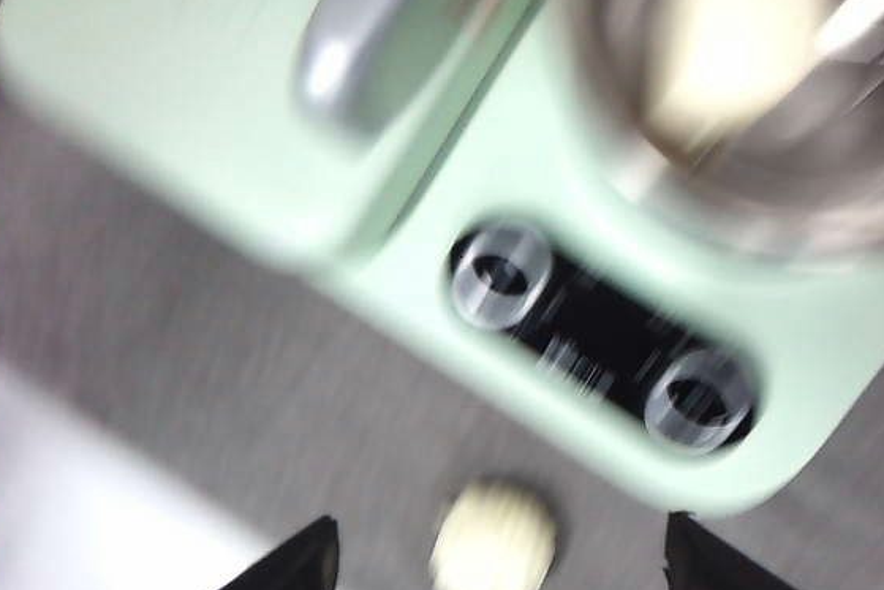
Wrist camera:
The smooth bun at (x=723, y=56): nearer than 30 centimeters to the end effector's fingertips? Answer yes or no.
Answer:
Yes.
